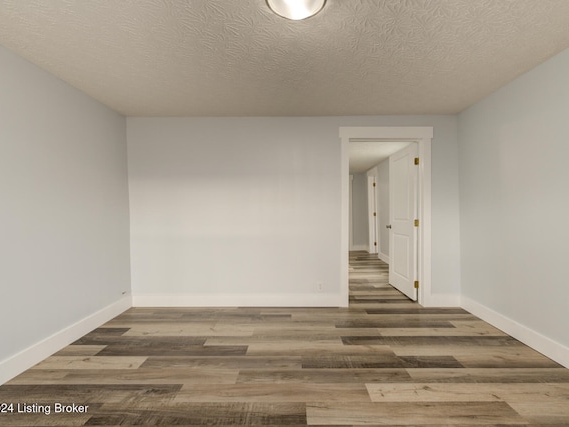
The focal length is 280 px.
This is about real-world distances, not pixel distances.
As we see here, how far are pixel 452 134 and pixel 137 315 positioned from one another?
4.30 m

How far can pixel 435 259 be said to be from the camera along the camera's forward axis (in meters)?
3.38

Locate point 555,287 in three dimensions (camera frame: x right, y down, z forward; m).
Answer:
(2.11, 0.58, 2.10)

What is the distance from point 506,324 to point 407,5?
9.35ft

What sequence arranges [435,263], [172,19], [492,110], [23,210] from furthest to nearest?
1. [435,263]
2. [492,110]
3. [23,210]
4. [172,19]

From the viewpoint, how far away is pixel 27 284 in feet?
7.37

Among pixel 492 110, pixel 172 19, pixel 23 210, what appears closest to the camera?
pixel 172 19

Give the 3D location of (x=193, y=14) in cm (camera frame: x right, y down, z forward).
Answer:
(-53, -117, 168)

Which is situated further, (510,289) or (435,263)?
(435,263)

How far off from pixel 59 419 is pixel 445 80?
146 inches

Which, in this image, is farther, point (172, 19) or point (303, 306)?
point (303, 306)

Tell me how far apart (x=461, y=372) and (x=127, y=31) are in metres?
3.28

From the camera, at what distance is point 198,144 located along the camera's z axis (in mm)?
3535

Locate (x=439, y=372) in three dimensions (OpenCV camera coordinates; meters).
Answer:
(1.14, 1.17, 2.02)

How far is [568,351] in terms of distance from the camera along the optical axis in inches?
78.6

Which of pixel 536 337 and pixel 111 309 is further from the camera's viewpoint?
pixel 111 309

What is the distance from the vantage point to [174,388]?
1.94 m

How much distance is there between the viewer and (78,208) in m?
2.79

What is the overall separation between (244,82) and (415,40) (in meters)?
1.40

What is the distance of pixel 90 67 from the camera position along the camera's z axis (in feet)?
7.66

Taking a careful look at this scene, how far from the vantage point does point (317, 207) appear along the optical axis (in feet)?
11.4

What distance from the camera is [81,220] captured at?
2822 mm

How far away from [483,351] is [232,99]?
3.27 meters
